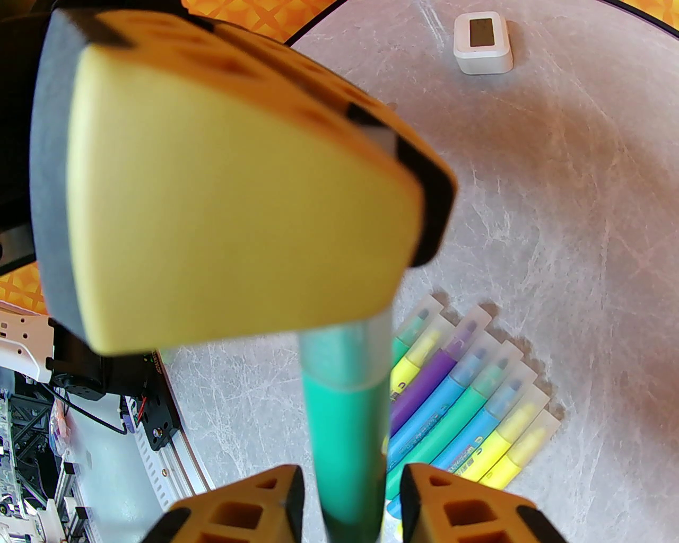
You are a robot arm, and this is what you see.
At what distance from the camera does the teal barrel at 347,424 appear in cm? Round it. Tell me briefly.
That's 6 cm.
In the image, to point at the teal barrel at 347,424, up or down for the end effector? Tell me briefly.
Up in the wrist-cam view.
